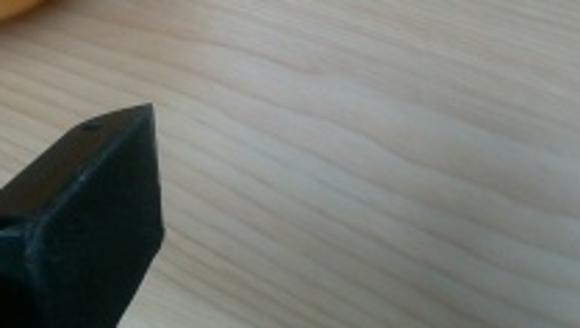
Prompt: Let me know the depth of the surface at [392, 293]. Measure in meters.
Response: It's 0.178 m away.

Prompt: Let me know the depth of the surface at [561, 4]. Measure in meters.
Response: It's 0.203 m away.

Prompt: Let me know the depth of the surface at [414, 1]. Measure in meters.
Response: It's 0.212 m away.

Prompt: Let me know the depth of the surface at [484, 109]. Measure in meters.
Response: It's 0.193 m away.

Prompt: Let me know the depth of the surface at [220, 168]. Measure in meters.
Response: It's 0.201 m away.

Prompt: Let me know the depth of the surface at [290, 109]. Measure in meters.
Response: It's 0.205 m away.

